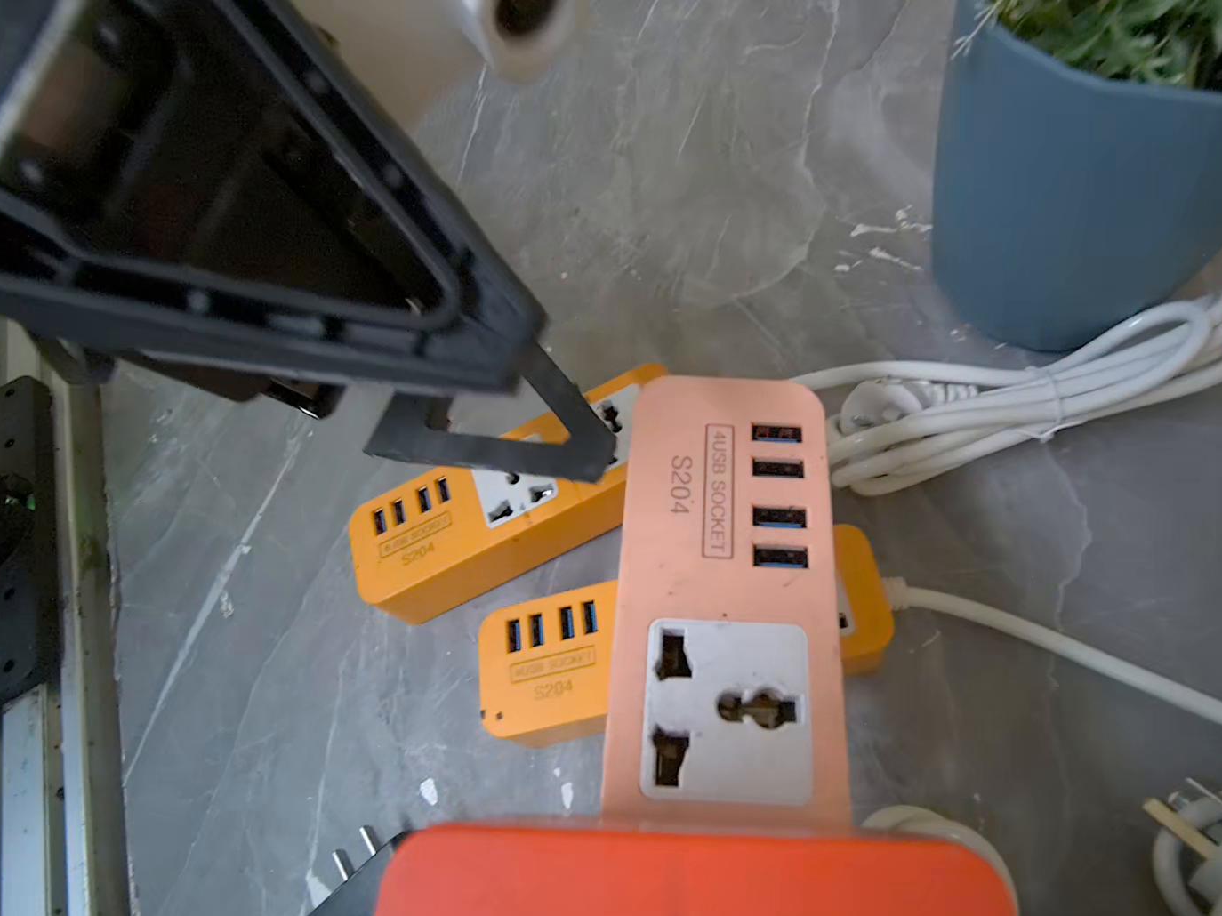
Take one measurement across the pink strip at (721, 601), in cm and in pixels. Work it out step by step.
Real size ~ 4.0 cm
Edge pixels: (617, 598), (837, 605)
Size in pixels = sqrt((837 - 617)**2 + (605 - 598)**2) = 220 px
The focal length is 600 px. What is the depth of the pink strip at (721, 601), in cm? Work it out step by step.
Depth = focal length * real size / size in pixels = 600 * 4.0 / 220 = 10.9 cm
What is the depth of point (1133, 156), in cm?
18.1
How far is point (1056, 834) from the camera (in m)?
0.213
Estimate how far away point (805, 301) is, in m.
0.319
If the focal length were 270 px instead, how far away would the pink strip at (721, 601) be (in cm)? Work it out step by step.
Depth = focal length * real size / size in pixels = 270 * 4.0 / 220 = 4.9 cm
